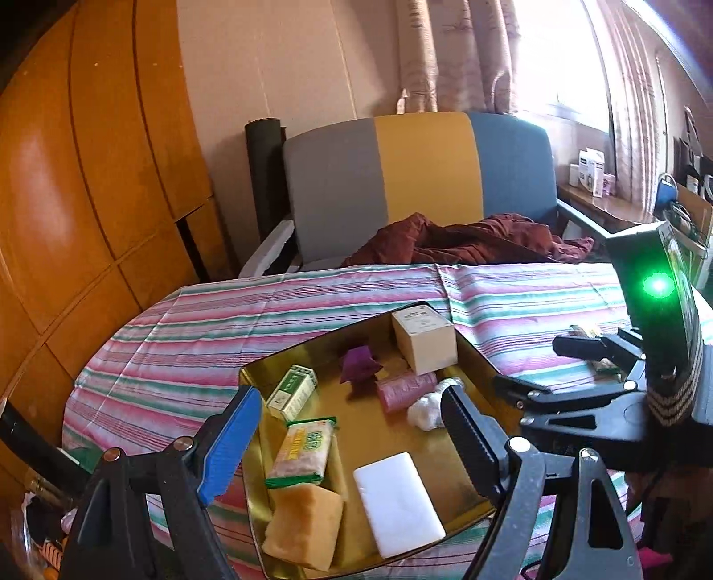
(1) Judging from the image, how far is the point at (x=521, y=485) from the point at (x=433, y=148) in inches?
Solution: about 42.0 inches
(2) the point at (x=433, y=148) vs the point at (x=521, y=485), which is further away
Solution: the point at (x=433, y=148)
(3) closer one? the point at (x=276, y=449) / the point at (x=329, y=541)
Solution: the point at (x=329, y=541)
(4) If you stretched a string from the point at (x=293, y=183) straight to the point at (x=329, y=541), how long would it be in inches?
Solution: about 43.3 inches
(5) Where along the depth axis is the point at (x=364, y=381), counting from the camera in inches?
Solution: about 13.8 inches
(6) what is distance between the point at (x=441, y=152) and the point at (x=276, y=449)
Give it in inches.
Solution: about 40.8 inches
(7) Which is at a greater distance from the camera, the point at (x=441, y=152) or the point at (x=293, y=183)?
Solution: the point at (x=293, y=183)
